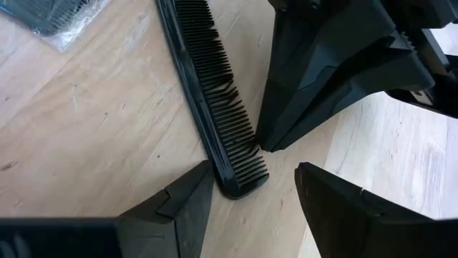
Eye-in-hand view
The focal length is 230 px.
Query: Identify whether the black comb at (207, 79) is left or right of the gripper in the image.
Result: Left.
Query: Depth estimate for the black comb, please. (Unit: inches) Roughly is fine.
Result: Approximately 4 inches.
